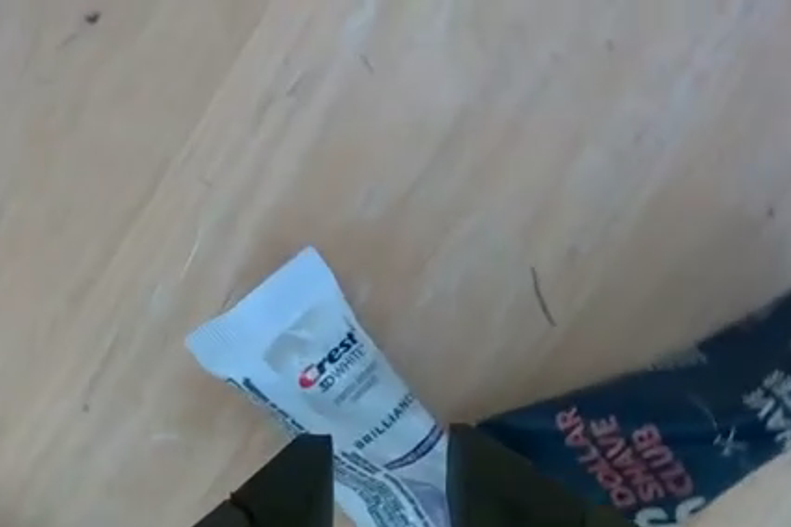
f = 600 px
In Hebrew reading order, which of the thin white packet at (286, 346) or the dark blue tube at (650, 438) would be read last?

The thin white packet

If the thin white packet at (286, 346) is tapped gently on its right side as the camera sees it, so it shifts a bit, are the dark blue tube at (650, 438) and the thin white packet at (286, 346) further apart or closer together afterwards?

Further apart

